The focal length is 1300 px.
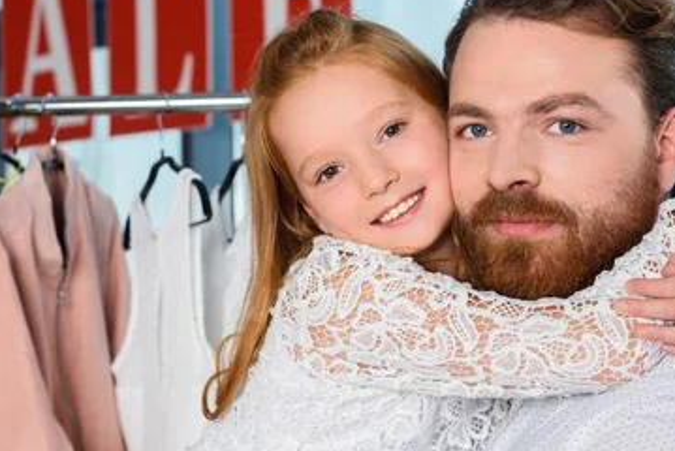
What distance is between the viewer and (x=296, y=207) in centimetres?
197

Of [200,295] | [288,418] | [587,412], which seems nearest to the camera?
[587,412]

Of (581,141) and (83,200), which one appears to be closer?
(581,141)

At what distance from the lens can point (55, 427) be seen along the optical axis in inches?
81.2

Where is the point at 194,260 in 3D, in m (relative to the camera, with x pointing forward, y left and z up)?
(2.21, 0.24, -0.06)

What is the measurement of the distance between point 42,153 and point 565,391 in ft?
3.88

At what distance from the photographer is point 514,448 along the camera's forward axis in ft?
4.65

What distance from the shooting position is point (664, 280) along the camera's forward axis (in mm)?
1378

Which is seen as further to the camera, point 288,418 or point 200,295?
point 200,295

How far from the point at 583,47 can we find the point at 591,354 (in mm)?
355

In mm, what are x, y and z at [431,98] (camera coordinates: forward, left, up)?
(1867, -134, 182)

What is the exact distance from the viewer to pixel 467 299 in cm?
150

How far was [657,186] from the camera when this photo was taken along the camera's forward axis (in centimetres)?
152

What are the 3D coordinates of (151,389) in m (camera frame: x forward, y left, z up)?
(2.21, 0.32, -0.28)

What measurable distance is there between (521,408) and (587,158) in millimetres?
296

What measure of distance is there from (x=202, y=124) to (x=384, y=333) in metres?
2.21

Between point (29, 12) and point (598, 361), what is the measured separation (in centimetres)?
330

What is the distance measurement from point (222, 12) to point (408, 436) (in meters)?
2.49

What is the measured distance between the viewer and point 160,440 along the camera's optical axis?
2.19m

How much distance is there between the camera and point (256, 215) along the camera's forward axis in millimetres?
1930

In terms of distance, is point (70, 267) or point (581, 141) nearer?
point (581, 141)

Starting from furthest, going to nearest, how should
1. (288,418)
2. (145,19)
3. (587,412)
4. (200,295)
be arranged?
(145,19) → (200,295) → (288,418) → (587,412)

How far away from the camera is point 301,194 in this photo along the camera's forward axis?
1928 millimetres
